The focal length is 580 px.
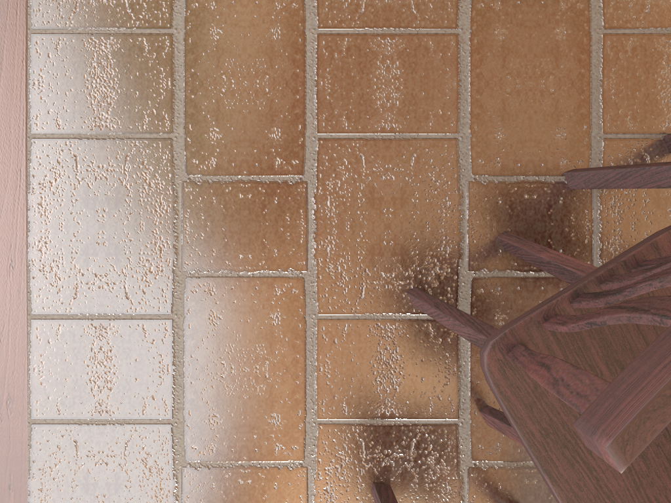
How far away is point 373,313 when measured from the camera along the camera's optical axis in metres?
1.67

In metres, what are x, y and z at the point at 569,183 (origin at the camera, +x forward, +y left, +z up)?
(1.65, -0.67, 0.19)

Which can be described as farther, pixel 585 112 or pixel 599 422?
pixel 585 112

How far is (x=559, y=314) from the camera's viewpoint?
81 cm

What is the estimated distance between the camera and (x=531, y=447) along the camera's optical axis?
0.81m

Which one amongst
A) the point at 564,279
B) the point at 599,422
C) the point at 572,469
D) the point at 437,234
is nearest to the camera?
the point at 599,422

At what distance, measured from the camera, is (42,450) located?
167 cm

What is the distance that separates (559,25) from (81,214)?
1474 mm

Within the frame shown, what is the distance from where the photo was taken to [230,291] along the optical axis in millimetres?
1665

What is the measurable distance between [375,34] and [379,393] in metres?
1.03

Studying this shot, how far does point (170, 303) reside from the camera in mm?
1665

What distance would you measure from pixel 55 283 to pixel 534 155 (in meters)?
1.42

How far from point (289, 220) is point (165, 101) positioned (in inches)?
19.4

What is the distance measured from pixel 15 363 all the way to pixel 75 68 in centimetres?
86

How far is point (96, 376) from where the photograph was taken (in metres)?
1.67

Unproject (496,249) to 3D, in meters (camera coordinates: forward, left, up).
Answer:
(1.67, -0.46, 0.01)

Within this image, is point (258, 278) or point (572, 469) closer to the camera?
point (572, 469)

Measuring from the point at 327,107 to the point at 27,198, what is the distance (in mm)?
897

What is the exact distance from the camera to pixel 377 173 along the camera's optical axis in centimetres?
167

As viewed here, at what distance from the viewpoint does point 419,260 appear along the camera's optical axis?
65.6 inches

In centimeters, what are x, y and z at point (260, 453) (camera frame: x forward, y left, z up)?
(167, 21, -58)

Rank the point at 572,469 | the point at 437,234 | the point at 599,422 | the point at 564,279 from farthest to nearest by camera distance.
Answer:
the point at 437,234
the point at 564,279
the point at 572,469
the point at 599,422
